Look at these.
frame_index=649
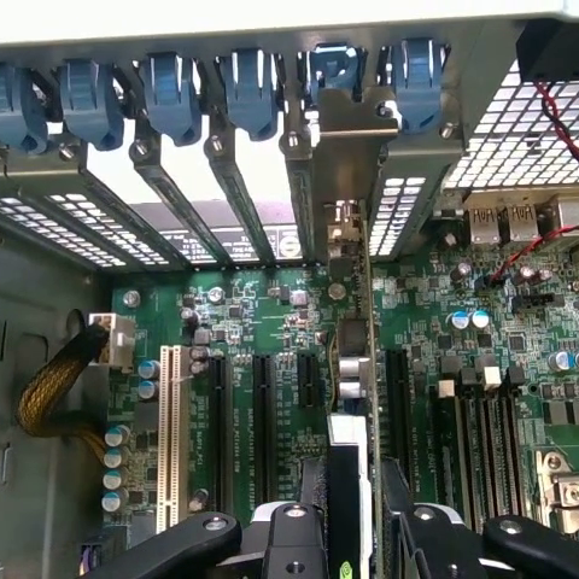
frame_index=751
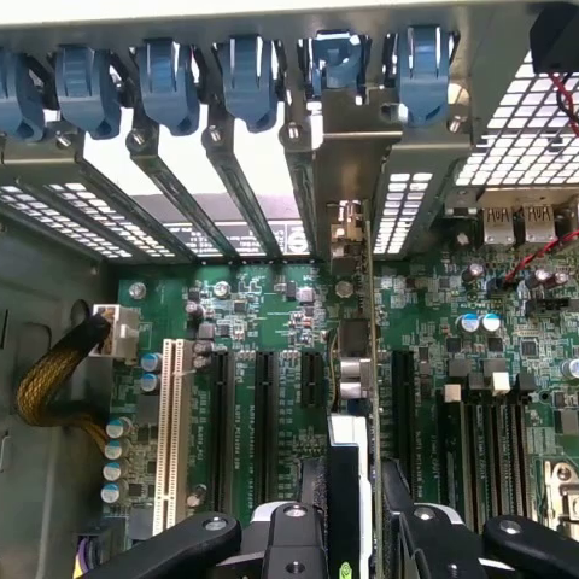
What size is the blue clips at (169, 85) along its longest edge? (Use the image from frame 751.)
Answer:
About 22 mm
